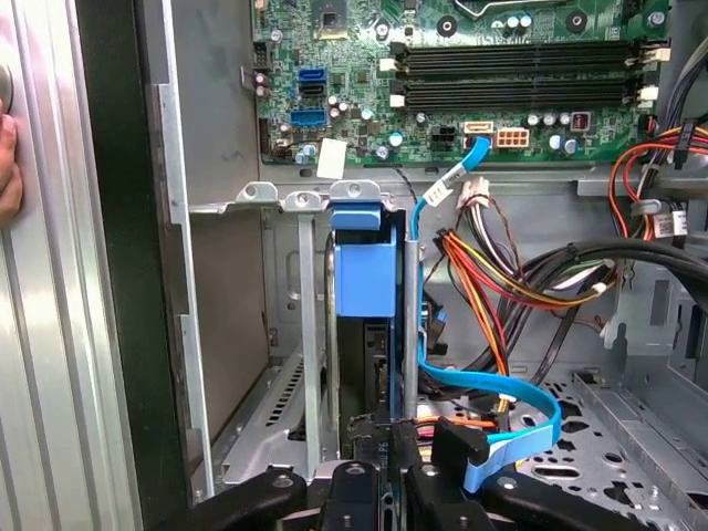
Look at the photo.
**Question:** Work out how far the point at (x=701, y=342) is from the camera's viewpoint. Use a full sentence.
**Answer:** The point at (x=701, y=342) appears at a camera distance of 28.3 centimeters.

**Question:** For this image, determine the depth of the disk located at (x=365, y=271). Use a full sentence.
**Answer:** The photo places the disk located at (x=365, y=271) at a depth of 15.6 centimeters.

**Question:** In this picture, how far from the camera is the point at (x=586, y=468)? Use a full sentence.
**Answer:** The range from the camera to the point at (x=586, y=468) is 21.7 centimeters.

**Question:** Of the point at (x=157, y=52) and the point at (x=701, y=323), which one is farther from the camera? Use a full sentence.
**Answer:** Ranking the point at (x=701, y=323) and the point at (x=157, y=52) by depth, the farther comes out as the point at (x=701, y=323).

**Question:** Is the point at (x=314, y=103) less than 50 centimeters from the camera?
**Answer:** yep

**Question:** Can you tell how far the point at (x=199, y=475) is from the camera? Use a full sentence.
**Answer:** The point at (x=199, y=475) lies at roughly 16.8 centimeters from the camera.

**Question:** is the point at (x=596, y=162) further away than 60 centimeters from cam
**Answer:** nope

